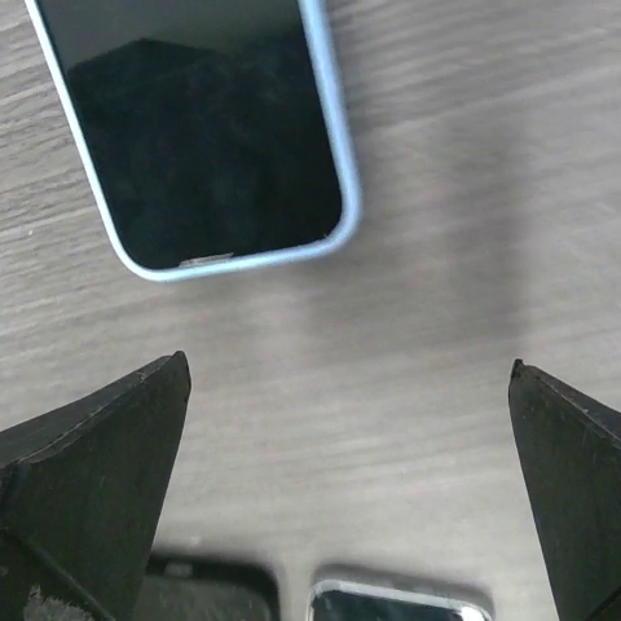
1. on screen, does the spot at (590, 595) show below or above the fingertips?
below
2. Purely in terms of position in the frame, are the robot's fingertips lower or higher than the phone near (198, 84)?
lower
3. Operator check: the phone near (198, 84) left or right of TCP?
left
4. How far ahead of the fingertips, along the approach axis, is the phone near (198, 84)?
about 62 mm
